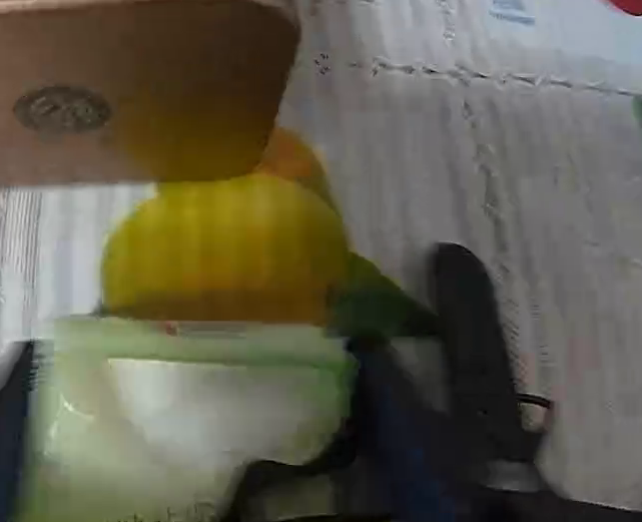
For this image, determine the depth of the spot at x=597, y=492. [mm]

137

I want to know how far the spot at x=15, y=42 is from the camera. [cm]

8.0

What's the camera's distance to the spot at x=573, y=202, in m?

0.160

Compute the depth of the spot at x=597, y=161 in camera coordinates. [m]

0.167

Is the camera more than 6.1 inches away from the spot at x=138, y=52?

Nope.

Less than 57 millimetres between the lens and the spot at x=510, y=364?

Nope.

